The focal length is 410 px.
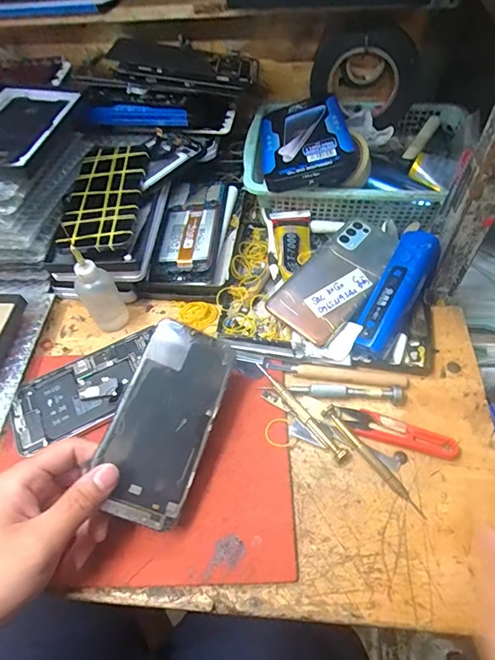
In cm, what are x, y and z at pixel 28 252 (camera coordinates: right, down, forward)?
(-22.4, -7.9, 42.3)

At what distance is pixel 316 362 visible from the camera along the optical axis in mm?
394

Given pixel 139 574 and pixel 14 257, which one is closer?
pixel 139 574

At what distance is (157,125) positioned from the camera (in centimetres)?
48.4

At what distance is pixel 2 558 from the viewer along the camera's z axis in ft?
0.820

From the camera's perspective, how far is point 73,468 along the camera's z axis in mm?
306

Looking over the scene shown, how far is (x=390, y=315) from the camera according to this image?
38.2cm

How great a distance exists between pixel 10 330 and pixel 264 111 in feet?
1.294

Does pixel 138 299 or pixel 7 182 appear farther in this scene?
pixel 138 299

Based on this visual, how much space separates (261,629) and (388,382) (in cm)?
29.7

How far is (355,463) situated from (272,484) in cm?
7.3

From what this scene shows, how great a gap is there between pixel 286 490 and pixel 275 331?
0.156 meters

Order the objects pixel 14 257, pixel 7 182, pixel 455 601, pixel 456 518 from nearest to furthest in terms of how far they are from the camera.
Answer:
1. pixel 455 601
2. pixel 456 518
3. pixel 7 182
4. pixel 14 257

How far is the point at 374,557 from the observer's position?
1.009ft

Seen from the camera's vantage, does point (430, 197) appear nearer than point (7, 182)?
No

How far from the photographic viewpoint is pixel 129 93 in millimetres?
469

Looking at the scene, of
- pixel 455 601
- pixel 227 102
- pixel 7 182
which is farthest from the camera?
pixel 227 102

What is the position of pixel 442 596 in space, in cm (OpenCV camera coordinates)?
(13.7, 18.7, 29.0)

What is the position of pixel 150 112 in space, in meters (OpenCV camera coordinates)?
(-0.114, -0.255, 0.484)

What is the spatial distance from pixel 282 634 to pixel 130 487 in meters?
0.265

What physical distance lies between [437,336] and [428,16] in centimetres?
34.2

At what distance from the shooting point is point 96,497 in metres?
0.283

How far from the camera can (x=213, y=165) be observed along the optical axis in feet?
1.763
